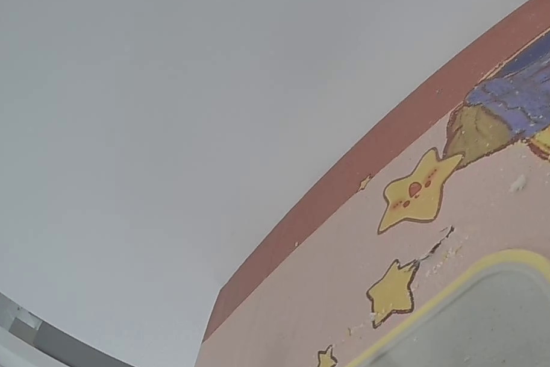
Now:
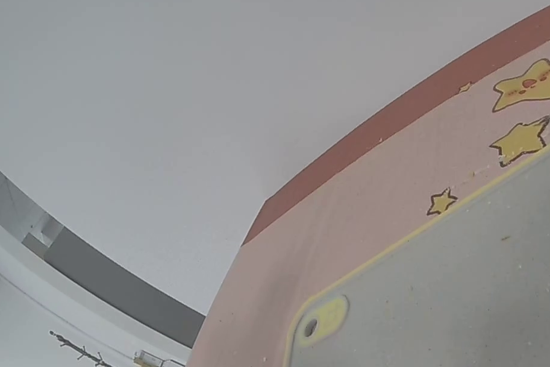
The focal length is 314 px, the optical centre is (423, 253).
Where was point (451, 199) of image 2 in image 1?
[332, 362]
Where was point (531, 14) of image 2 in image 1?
[434, 72]
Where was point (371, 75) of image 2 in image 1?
[283, 165]
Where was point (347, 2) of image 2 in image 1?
[240, 98]
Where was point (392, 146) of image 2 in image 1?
[302, 259]
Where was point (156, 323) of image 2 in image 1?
out of view
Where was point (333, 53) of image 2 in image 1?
[241, 150]
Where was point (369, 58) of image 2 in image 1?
[277, 149]
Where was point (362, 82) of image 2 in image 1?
[277, 173]
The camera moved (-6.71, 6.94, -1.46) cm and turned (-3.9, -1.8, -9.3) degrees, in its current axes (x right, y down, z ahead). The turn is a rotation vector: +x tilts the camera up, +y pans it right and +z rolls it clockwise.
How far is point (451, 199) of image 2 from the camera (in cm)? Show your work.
Same point in image 1: (332, 362)
Lens distortion: too large to triangulate
Estimated depth ≈ 17.7 cm
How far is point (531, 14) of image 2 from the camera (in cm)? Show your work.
Same point in image 1: (434, 72)
Lens distortion: too large to triangulate
Estimated depth ≈ 27.5 cm
